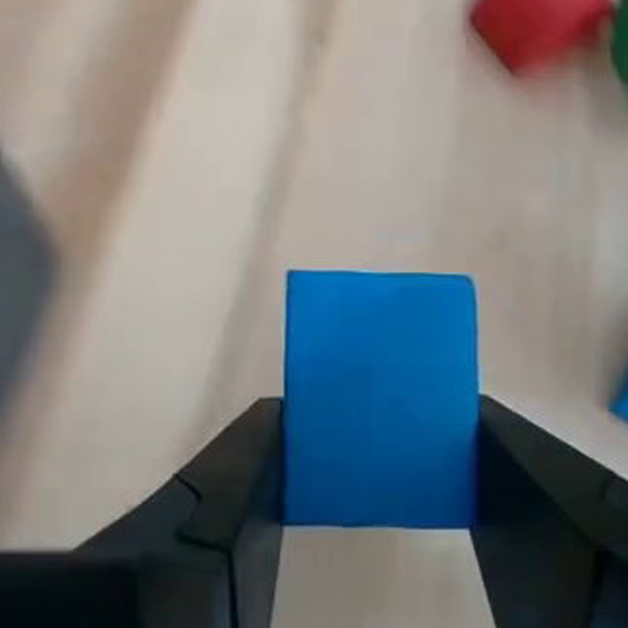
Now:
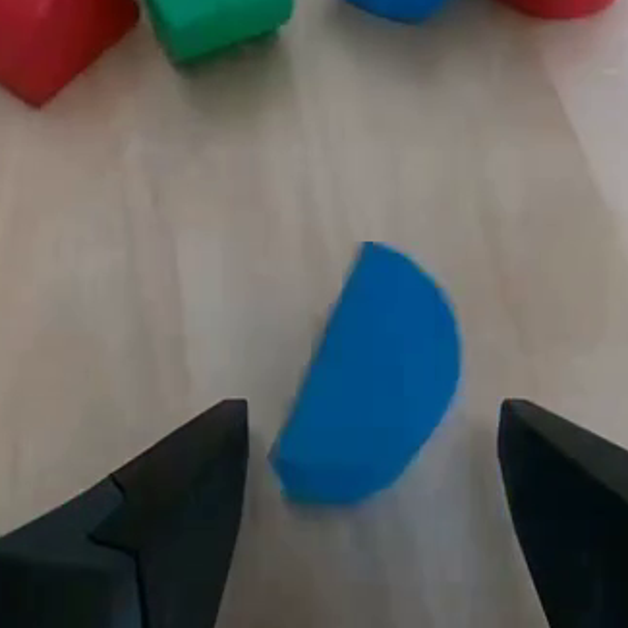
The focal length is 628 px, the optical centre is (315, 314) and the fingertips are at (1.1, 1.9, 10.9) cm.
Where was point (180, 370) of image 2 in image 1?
[582, 294]
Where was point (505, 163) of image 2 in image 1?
out of view
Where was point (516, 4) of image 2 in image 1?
out of view
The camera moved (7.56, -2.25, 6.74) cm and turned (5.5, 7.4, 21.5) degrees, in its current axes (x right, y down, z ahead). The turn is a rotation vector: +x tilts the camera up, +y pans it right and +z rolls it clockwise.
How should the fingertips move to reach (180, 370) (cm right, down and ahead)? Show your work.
Match in image 1: (582, 294)
Lens distortion: small
With the camera's turn undone = (582, 294) rotated by (-5.5, -7.4, -21.5) degrees = (478, 275)
Disparity in x = 478 - 180 = 298 px
Pixels from centre = 478 - 315 = 163 px
Depth = (focal length * move right - pixels from centre * move ahead) / disparity = (628 * 7.56 - 163 * 6.74) / 298 = (4747.68 - 1098.62) / 298 = 3649.06 / 298 = 12.2 cm
Right of the camera = (x - centre x) * depth / focal length = (180 - 315) * 12.2 / 628 = -2.6 cm
Down from the camera = (y - centre y) * depth / focal length = (370 - 314) * 12.2 / 628 = 1.1 cm
From the fingertips = (right, down, depth) - fingertips = (-2.6, 1.1, 12.2) - (1.1, 1.9, 10.9) = (-3.7, -0.8, 1.3) cm
Between the fingers? maybe
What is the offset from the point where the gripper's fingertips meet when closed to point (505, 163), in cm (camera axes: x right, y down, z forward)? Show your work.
Match in image 1: out of view, so can't triangulate
Depth by eye ~ 14.0 cm
Right of the camera = (x - centre x) * depth / focal length = (505 - 315) * 14.0 / 628 = 4.2 cm
Down from the camera = (y - centre y) * depth / focal length = (163 - 314) * 14.0 / 628 = -3.4 cm
From the fingertips = (right, down, depth) - fingertips = (4.2, -3.4, 14.0) - (1.1, 1.9, 10.9) = (3.1, -5.3, 3.1) cm
Between the fingers? no
